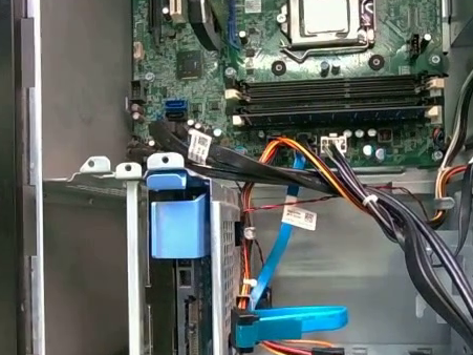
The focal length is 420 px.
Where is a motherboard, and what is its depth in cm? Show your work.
Pixel: (319, 58)
Edge pixels: (133, 68), (445, 68)
Size in the image = 445 - 133 = 312 px
Real size ≈ 24.4 cm
Depth = focal length · real size / size in the image = 420 · 24.4 / 312 = 32.8 cm
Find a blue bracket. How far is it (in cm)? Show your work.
Pixel: (279, 324)
Edge pixels: (290, 308), (292, 338)
Size in the image = √((292 - 290)² + (338 - 308)²) = 30 px
Real size ≈ 1.6 cm
Depth = focal length · real size / size in the image = 420 · 1.6 / 30 = 22.4 cm
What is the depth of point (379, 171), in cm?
32.3
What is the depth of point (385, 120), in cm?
31.3
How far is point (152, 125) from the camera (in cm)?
29.3
